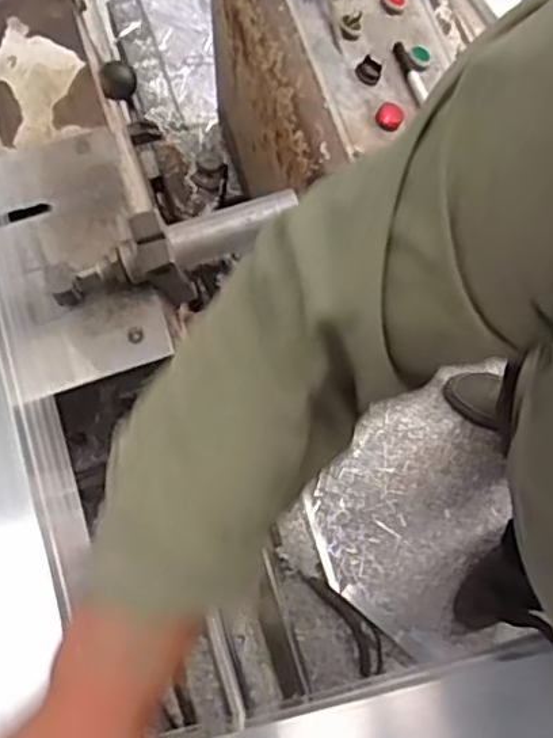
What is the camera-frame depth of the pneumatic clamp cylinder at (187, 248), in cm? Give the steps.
Edges: (48, 286), (297, 198)
Real size across the view ≈ 21.7 cm
Size in pixels = √((297 − 48)² + (286 − 198)²) = 264 px
Focal length ≈ 760 px
Distance from the camera = focal length × real size ÷ size in pixels = 760 × 21.7 ÷ 264 = 62.5 cm
